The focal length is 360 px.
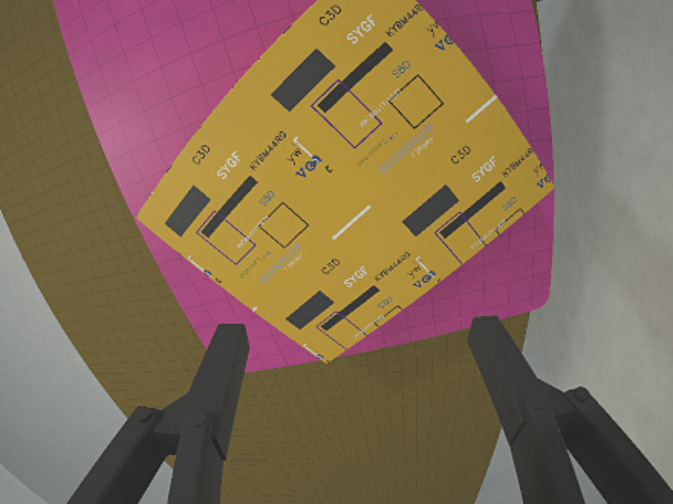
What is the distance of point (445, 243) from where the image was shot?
0.238 metres

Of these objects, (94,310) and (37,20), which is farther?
(94,310)

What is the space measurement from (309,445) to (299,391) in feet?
0.408

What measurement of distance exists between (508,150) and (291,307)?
18.7 cm

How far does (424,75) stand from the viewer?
0.187 metres

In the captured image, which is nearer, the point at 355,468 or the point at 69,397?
the point at 355,468

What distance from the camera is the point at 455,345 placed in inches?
14.58

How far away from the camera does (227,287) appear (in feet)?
0.833

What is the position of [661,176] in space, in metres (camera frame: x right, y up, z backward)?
(0.523, 0.127, -0.408)

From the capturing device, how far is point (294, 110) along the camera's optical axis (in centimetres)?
19.7

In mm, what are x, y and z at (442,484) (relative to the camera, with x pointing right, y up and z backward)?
(197, -420, -542)

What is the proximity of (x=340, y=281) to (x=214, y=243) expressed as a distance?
9.1 centimetres

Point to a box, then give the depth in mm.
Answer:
[347,170], 214 mm

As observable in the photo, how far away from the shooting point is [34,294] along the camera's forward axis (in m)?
1.189

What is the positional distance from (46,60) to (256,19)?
0.656 ft

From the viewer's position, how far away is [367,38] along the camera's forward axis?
6.98 inches

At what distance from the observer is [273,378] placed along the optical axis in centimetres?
39.1
